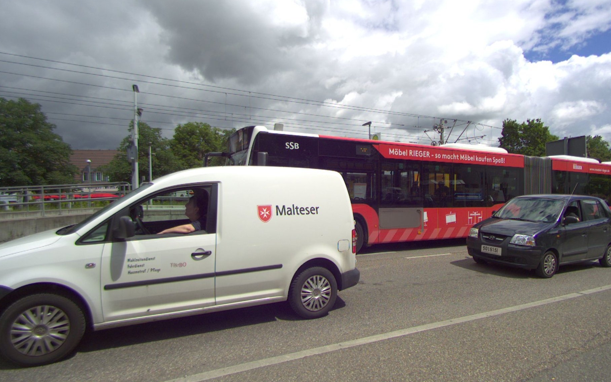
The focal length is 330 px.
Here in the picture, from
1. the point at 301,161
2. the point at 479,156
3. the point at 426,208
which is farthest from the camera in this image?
the point at 479,156

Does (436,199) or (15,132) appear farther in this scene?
(15,132)

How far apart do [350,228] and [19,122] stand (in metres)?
30.7

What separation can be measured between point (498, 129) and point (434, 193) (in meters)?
50.3

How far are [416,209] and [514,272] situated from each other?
297cm

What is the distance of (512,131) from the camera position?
53.5 metres

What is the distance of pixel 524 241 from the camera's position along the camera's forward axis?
6.17 m

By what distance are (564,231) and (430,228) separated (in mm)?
3260

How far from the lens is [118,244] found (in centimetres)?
298

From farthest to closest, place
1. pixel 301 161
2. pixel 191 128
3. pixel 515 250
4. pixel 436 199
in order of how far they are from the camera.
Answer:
pixel 191 128, pixel 436 199, pixel 515 250, pixel 301 161

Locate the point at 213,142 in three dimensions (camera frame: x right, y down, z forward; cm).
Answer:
(-1487, -751, 5342)

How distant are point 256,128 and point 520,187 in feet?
30.3

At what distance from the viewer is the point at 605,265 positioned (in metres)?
7.15

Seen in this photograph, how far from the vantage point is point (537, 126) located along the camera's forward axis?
1992 inches

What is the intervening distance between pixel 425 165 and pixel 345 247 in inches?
351

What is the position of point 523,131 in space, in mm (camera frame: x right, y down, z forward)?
(36667, -9693, 55069)

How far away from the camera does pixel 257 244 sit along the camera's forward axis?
3.66 meters

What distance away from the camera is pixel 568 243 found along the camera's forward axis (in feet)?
21.4

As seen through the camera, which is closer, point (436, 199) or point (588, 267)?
point (588, 267)

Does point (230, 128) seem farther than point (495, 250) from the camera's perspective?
Yes

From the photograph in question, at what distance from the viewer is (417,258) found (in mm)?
7603

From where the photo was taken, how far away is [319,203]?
4.11 metres

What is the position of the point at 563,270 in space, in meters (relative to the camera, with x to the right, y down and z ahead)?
(5.20, 1.54, 6.57)
